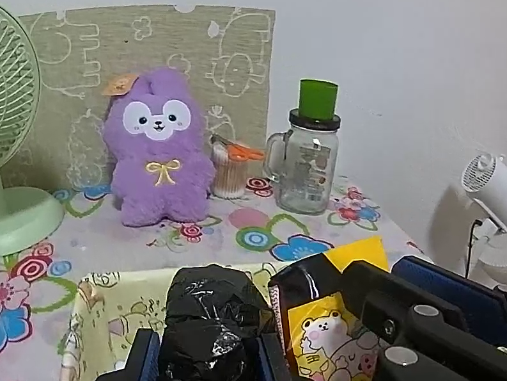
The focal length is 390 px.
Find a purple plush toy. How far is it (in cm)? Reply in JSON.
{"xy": [156, 150], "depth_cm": 49.3}
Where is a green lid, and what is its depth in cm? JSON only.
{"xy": [318, 100], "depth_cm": 47.9}
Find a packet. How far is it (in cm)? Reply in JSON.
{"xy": [326, 348], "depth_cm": 12.8}
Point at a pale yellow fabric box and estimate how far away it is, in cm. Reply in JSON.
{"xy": [103, 298], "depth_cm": 27.4}
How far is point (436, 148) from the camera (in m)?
0.709
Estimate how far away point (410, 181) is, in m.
0.738
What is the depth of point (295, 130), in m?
0.512
